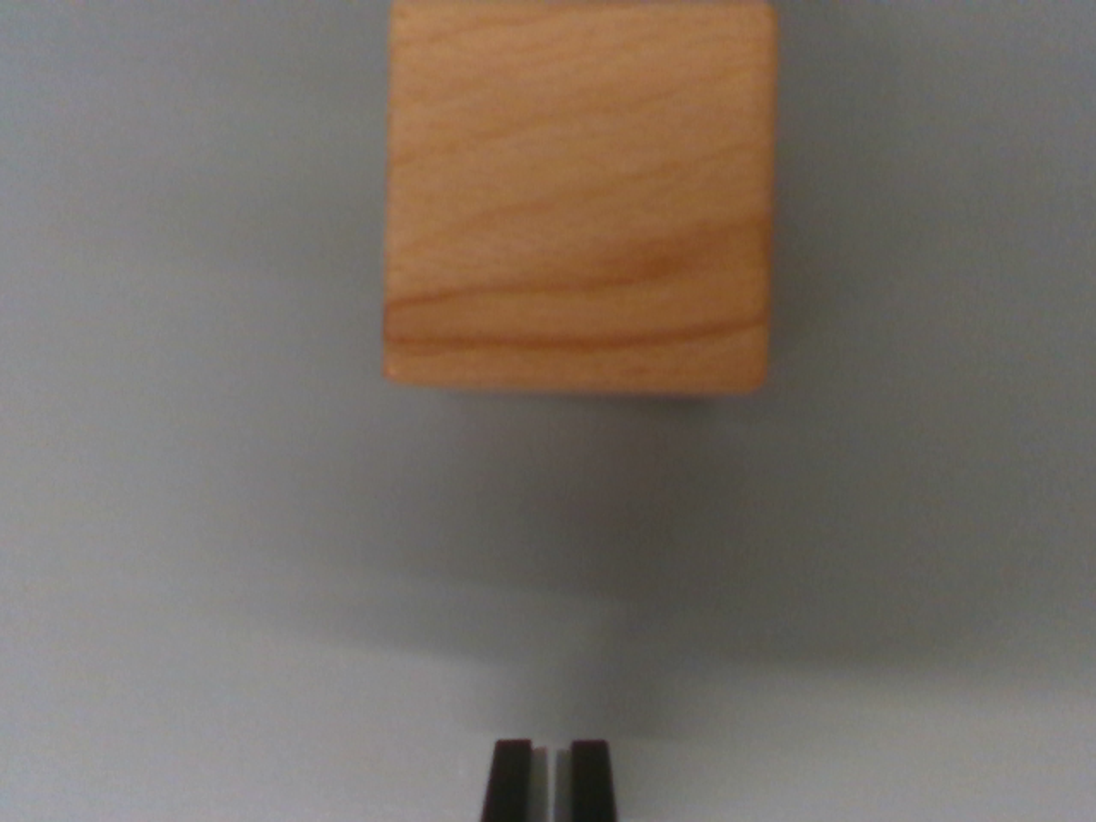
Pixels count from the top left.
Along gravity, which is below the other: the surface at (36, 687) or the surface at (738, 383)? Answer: the surface at (36, 687)
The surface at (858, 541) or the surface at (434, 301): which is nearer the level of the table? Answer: the surface at (858, 541)
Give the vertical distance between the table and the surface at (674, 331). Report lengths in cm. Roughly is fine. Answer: 4 centimetres
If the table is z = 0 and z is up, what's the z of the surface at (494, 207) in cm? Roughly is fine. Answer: 4 centimetres
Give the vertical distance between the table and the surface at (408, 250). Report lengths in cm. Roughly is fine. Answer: 4 centimetres
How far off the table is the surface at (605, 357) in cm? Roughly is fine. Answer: 4 centimetres
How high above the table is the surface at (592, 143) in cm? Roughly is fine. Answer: 4 centimetres
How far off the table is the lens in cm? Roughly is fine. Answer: 16 centimetres
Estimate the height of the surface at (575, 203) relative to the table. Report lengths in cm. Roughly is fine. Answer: 4 centimetres
